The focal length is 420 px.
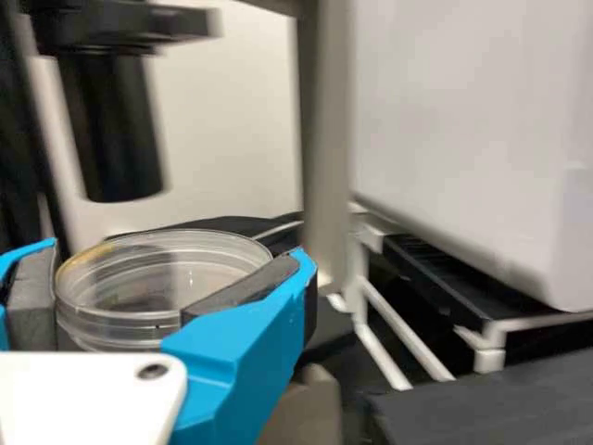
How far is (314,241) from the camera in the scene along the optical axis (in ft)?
1.082

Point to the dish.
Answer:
(153, 283)

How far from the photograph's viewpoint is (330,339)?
0.786 feet
